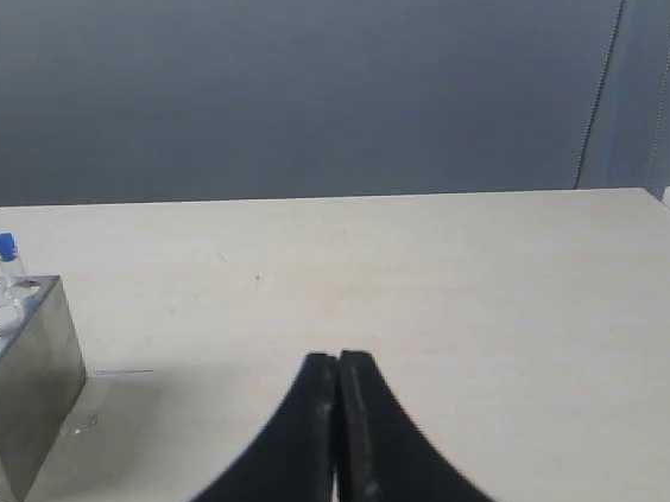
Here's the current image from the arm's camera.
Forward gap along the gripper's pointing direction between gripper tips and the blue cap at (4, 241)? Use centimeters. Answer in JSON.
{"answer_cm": 23.9}
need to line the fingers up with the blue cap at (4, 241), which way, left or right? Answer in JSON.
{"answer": "left"}
